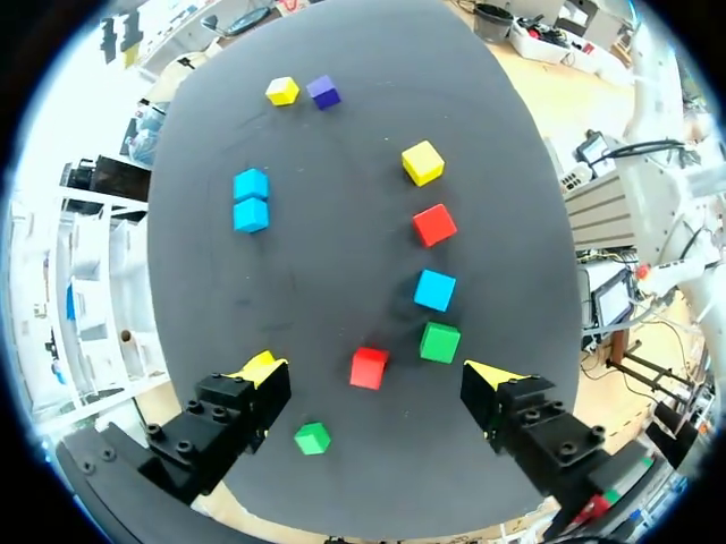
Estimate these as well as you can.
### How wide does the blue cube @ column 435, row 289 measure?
The blue cube @ column 435, row 289: about 1.2 in.

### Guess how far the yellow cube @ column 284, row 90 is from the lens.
Somewhere near 8.9 in.

